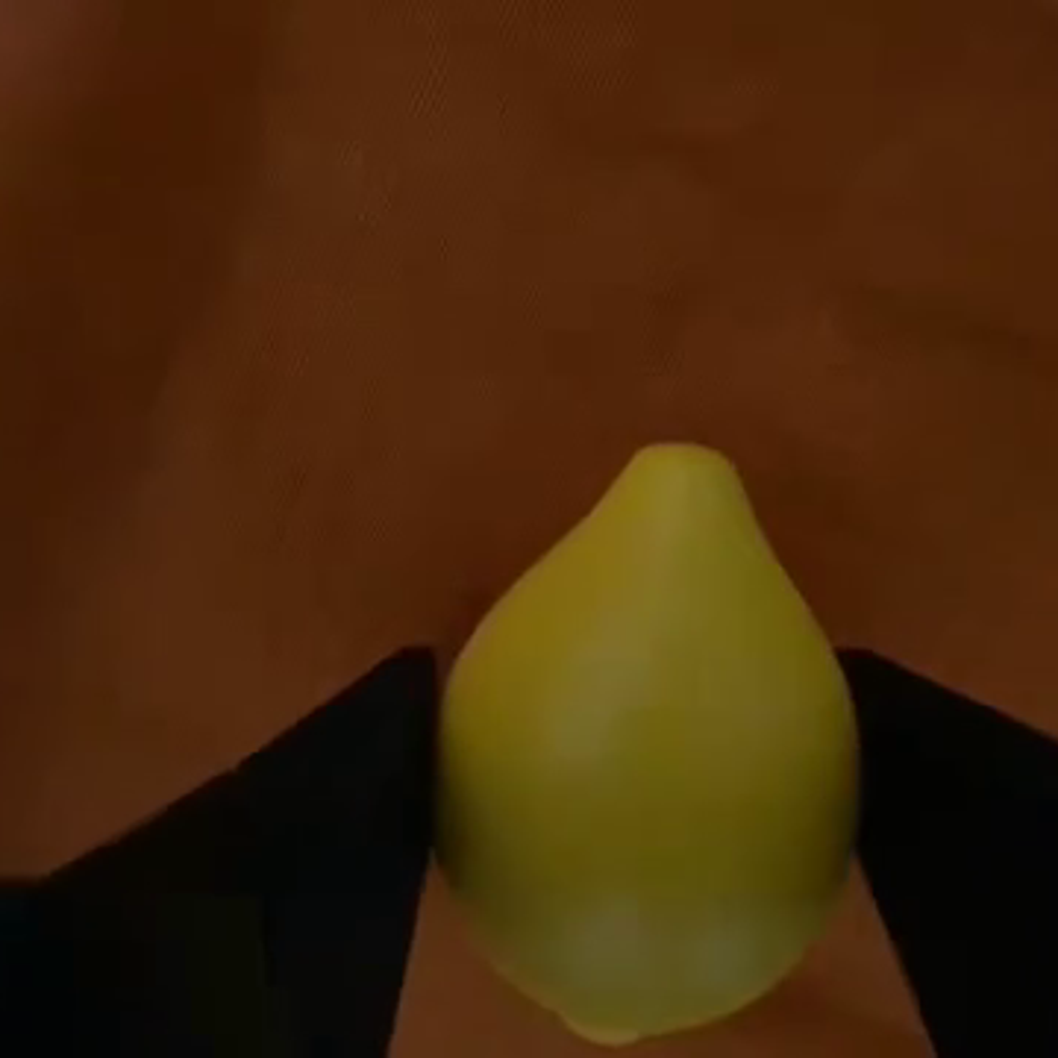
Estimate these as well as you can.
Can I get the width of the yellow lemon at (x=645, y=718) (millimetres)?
Approximately 44 millimetres.
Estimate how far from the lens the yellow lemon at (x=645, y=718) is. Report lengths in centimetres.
Approximately 8.8 centimetres.
